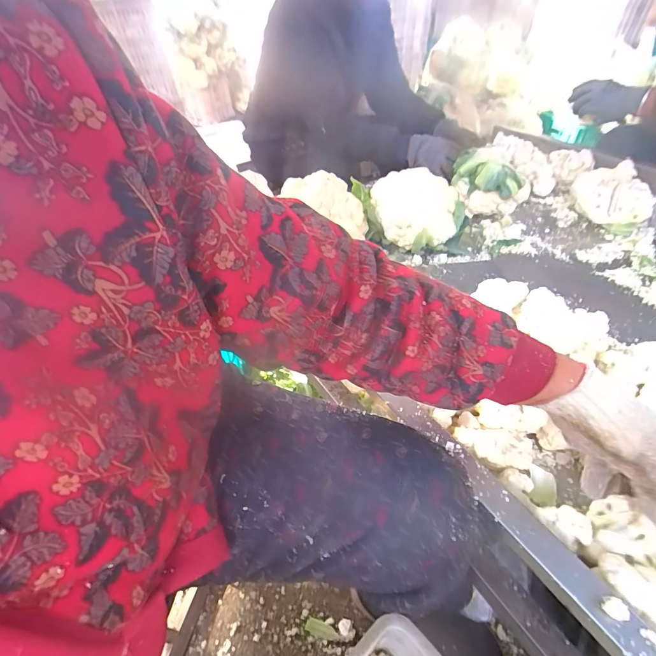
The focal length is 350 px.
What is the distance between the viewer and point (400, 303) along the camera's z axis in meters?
0.299

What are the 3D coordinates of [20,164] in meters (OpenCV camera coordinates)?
(-0.106, -0.056, 0.122)

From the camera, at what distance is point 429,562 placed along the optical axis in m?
0.295

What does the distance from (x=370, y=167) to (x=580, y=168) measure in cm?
60.1

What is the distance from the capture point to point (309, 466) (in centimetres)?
33.1

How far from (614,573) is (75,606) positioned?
410 millimetres

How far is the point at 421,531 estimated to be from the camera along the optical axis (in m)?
0.292

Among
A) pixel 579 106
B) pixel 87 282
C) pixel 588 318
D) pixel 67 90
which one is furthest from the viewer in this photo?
pixel 579 106

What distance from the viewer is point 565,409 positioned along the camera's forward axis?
32.8 centimetres

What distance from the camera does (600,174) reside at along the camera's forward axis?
913 mm

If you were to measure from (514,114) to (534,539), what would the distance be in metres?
2.523

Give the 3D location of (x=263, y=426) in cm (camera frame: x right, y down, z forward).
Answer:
(-6.5, 9.9, 35.8)

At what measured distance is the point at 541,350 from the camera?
0.327 m

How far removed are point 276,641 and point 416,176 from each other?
0.906m

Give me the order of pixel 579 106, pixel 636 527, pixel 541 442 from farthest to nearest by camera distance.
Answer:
pixel 579 106 > pixel 541 442 > pixel 636 527

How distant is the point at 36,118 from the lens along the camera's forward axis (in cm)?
12.2

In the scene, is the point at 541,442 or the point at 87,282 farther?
the point at 541,442

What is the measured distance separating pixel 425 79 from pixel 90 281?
220.1 centimetres

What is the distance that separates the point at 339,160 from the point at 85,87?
121.0 centimetres

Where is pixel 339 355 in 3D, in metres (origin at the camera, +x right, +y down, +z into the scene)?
(0.010, 0.024, 0.320)

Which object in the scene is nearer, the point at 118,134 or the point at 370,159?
the point at 118,134

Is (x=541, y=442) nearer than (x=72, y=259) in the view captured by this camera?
No

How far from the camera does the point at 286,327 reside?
26.1cm
